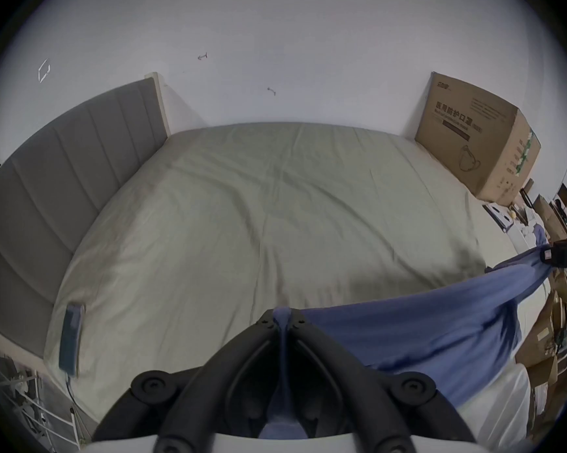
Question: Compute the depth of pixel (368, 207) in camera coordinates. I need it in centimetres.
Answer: I'd say 41.0 centimetres.

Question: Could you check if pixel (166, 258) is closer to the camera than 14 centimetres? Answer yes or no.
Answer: No

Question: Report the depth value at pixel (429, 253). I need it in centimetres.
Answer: 32.1 centimetres.

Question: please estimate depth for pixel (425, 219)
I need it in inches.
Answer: Somewhere near 15.5 inches.

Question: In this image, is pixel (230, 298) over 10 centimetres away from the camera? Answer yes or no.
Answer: Yes

